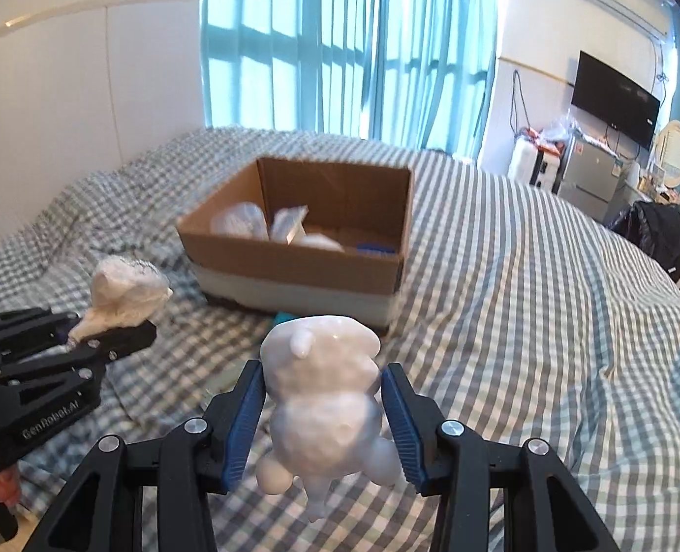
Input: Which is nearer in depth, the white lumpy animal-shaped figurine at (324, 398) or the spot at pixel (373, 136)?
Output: the white lumpy animal-shaped figurine at (324, 398)
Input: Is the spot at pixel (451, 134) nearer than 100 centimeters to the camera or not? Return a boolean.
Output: false
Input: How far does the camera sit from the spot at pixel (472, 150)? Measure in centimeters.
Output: 203.9 centimeters
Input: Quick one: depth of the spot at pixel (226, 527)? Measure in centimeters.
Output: 14.0 centimeters
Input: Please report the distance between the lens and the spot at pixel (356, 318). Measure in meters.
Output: 0.287 meters
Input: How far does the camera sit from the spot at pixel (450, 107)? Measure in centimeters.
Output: 194.7 centimeters
